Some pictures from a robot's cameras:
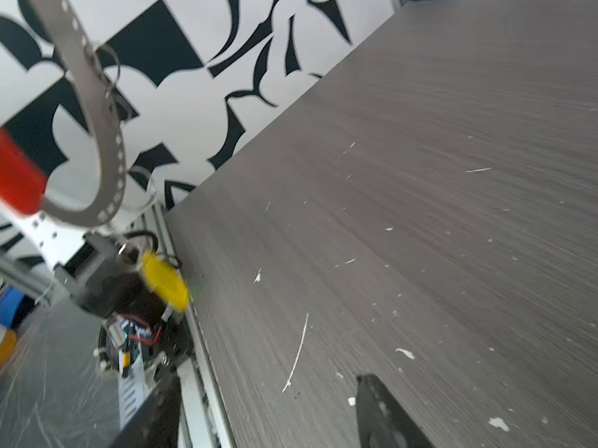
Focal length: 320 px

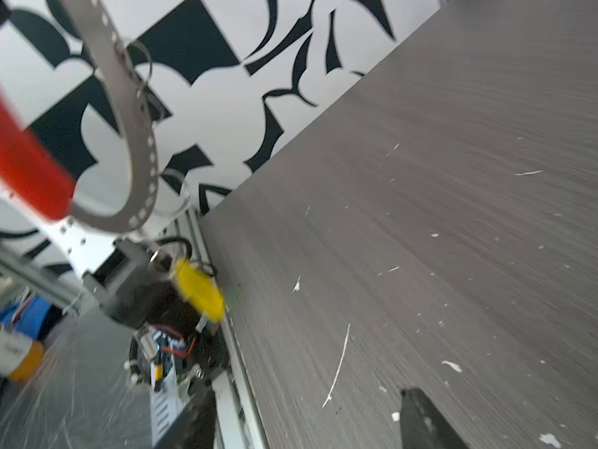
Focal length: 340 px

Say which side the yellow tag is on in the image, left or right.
left
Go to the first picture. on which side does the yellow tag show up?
left
